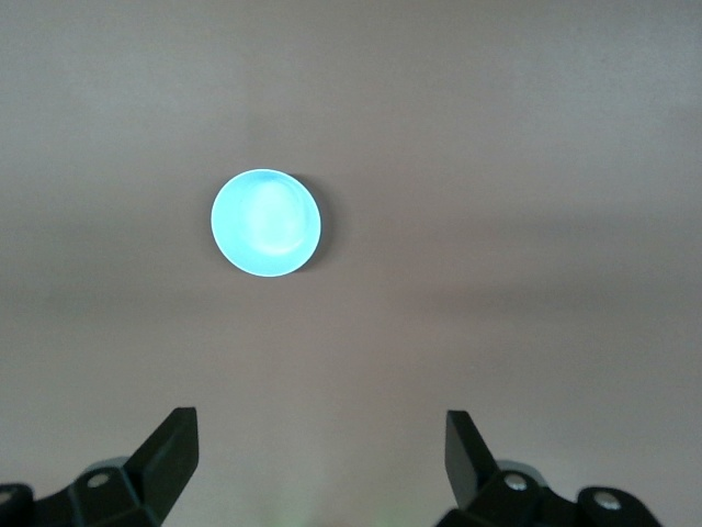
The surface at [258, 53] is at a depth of 45.9 cm.
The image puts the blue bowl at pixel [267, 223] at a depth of 51.0 cm.
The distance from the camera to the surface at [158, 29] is 45.4 cm.
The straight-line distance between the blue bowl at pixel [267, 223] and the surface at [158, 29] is 23.8 cm.
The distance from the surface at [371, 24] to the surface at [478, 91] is 13.7 cm.
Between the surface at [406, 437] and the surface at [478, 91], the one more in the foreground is the surface at [478, 91].
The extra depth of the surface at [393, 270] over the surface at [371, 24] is 7.5 cm.
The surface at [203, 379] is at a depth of 57.1 cm.
